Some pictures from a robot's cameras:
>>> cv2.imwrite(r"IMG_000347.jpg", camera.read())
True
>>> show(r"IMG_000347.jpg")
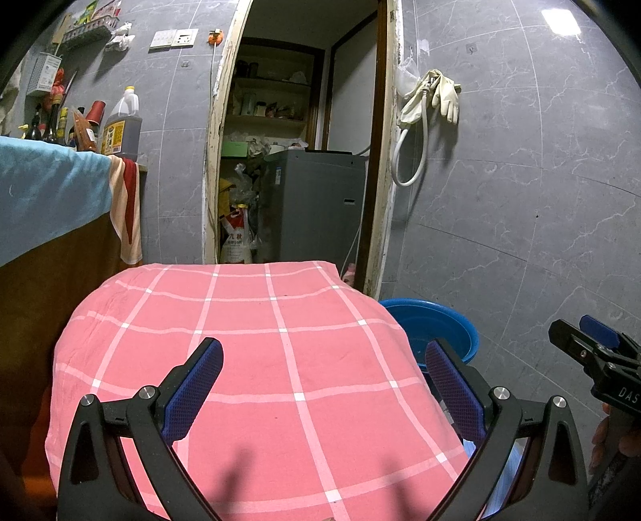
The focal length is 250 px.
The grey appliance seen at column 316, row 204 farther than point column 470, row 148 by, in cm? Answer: 57.9
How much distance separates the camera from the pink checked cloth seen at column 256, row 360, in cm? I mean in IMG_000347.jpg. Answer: 23.7
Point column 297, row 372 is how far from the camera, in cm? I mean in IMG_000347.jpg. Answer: 23.3
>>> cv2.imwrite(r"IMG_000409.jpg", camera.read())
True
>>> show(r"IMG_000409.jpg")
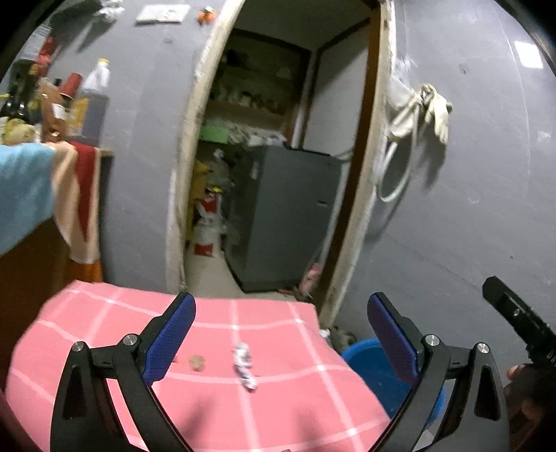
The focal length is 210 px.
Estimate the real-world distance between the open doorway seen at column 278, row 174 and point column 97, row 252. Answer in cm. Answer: 86.4
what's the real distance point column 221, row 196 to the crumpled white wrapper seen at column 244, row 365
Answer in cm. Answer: 150.6
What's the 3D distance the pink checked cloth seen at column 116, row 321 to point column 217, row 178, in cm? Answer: 146.8
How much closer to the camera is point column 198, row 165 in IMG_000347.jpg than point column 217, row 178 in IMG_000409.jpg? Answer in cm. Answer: 88.1
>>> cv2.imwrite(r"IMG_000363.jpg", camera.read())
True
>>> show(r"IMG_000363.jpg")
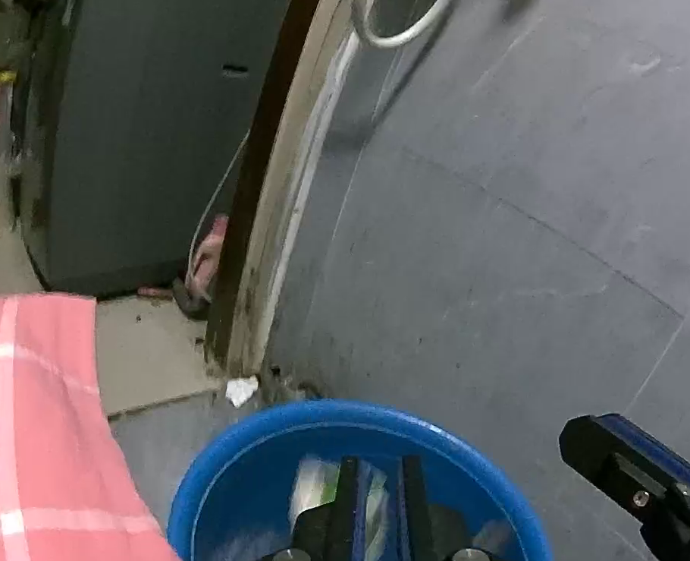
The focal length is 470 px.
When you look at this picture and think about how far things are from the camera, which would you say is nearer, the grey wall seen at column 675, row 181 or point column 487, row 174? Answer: grey wall seen at column 675, row 181
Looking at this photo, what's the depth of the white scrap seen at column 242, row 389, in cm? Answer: 93.2
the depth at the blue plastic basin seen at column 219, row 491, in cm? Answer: 29.5
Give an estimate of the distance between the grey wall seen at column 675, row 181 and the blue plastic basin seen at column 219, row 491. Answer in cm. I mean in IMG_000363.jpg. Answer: 57.6
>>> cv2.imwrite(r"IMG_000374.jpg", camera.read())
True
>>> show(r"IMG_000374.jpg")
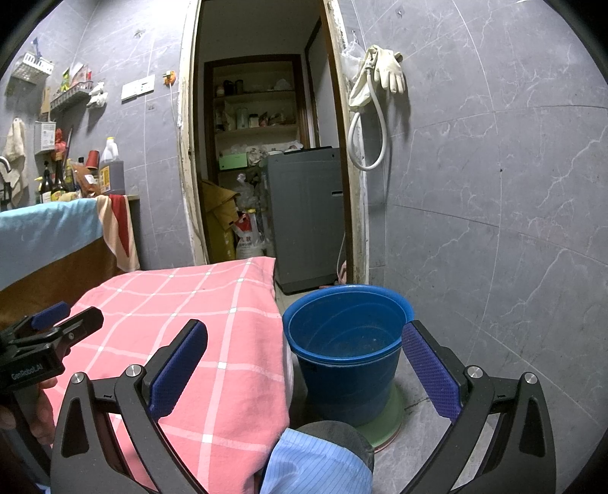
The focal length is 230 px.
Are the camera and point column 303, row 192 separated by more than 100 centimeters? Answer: yes
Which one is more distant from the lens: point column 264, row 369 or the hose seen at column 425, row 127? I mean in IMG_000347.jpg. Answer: hose seen at column 425, row 127
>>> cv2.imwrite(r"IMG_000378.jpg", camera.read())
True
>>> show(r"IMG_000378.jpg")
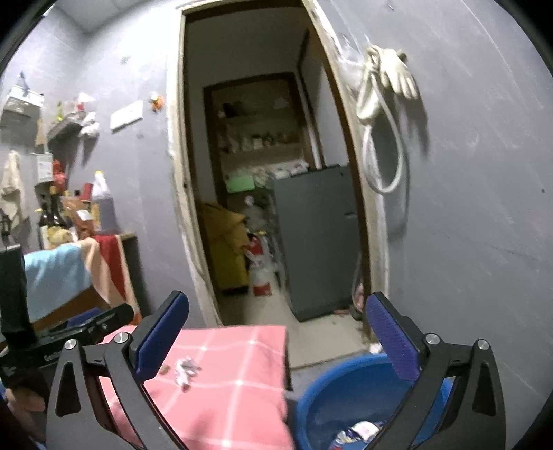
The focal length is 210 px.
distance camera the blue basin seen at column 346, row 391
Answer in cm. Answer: 32.9
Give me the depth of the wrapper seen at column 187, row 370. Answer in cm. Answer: 27.4
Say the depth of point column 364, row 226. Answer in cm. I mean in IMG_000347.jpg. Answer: 114.6
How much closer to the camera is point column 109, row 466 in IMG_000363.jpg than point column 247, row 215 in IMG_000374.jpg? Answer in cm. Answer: 164.9
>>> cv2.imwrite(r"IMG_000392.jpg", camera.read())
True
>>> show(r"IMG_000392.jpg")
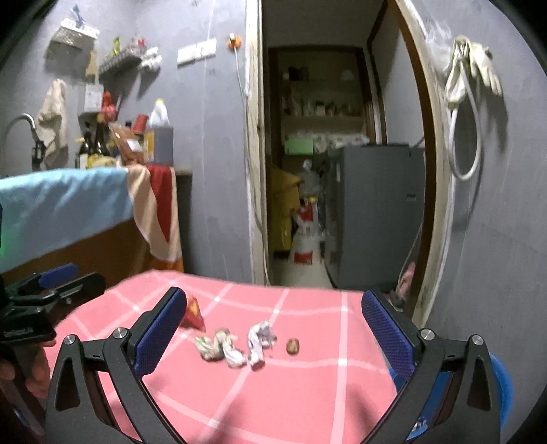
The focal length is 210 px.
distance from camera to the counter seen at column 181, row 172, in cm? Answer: 64.0
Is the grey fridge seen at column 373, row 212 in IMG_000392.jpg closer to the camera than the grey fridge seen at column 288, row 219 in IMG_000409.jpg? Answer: yes
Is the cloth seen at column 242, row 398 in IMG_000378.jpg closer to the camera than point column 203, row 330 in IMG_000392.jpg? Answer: yes
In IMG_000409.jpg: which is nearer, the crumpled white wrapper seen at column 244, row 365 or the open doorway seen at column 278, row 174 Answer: crumpled white wrapper
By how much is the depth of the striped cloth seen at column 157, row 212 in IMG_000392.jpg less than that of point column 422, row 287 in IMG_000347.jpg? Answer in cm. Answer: 49.5
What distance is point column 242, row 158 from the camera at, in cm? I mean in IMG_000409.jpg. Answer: 132.2
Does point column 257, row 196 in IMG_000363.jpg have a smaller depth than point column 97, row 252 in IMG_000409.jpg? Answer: no
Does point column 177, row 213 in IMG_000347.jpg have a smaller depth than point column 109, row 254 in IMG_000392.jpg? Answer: no
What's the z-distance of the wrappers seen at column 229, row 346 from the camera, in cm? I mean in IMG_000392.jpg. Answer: 21.1
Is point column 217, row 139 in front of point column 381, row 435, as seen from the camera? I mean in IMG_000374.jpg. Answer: no
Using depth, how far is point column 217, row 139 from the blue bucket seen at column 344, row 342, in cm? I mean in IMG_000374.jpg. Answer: 202.6
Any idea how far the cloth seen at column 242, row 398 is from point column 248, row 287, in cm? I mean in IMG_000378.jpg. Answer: 156.4
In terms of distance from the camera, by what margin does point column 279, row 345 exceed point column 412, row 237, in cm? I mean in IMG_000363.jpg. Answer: 23.0
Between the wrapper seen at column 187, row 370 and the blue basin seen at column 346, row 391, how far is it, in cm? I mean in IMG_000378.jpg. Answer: 31.6
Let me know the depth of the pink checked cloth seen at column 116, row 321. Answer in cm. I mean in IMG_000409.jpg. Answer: 22.3
